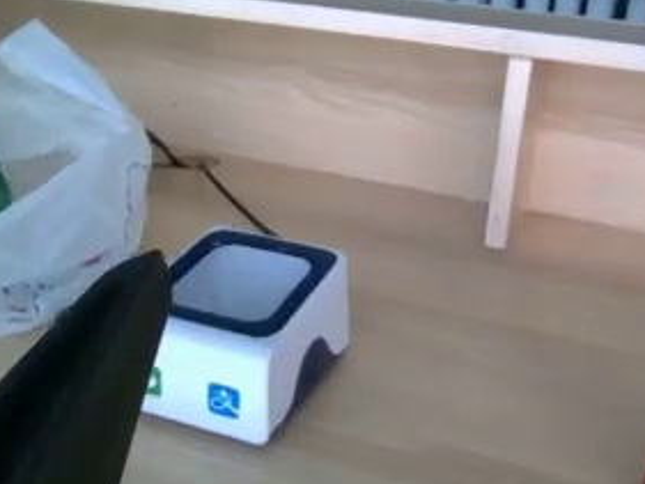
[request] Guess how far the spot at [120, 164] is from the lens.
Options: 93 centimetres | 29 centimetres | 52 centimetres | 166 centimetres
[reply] 52 centimetres
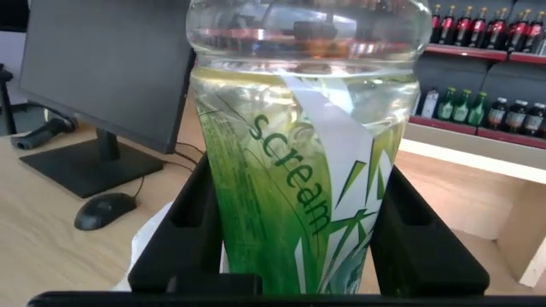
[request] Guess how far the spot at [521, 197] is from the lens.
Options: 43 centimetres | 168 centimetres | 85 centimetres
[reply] 43 centimetres
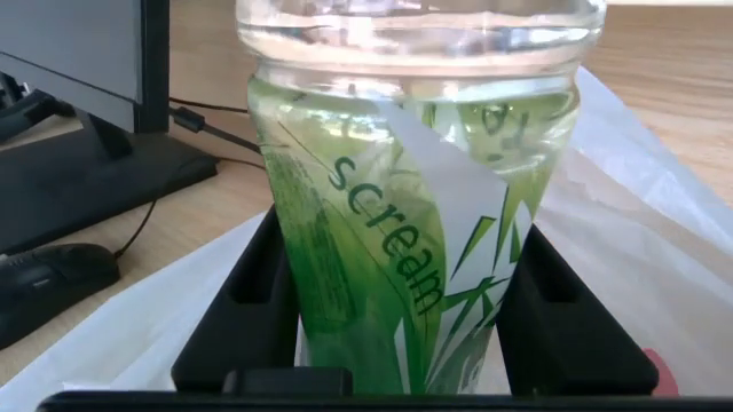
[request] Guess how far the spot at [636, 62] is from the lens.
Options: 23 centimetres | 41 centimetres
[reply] 23 centimetres
